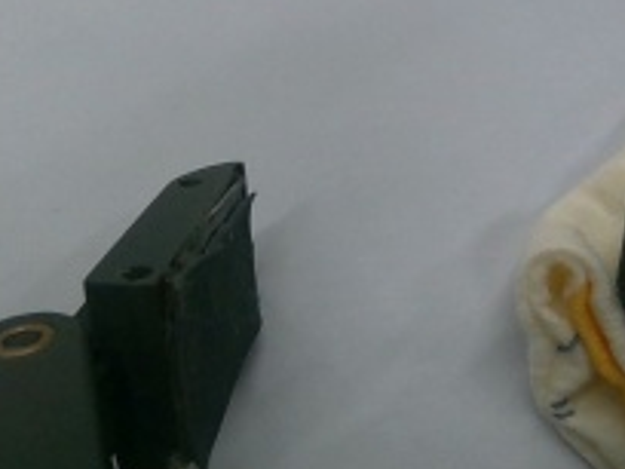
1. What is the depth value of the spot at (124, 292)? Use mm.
Somewhere near 70 mm.
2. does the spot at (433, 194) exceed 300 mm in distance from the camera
No
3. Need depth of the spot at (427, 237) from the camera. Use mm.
It's 111 mm away.
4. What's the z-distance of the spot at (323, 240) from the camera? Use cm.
It's 11.1 cm away.
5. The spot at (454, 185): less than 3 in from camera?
No
